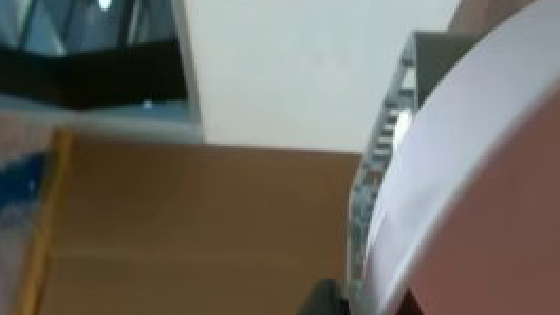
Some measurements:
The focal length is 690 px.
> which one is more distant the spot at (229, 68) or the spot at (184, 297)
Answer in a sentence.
Of the two, the spot at (229, 68) and the spot at (184, 297), the farther is the spot at (184, 297).
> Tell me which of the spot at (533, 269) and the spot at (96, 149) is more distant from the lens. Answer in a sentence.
Comparing how far the spot at (533, 269) and the spot at (96, 149) are from the camera, the farther is the spot at (96, 149).
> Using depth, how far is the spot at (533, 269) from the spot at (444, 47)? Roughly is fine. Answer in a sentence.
Measured point to point, the spot at (533, 269) and the spot at (444, 47) are 50 cm apart.
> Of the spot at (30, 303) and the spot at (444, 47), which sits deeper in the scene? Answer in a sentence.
Between the spot at (30, 303) and the spot at (444, 47), the greater distance from the camera belongs to the spot at (30, 303).
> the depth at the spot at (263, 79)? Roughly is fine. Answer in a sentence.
The camera sees the spot at (263, 79) at a depth of 107 cm.
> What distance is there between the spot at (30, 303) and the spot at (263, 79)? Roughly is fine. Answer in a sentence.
The distance separating the spot at (30, 303) and the spot at (263, 79) is roughly 54 cm.
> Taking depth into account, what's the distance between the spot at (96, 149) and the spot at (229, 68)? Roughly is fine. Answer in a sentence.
A string stretched from the spot at (96, 149) to the spot at (229, 68) would measure 39 cm.
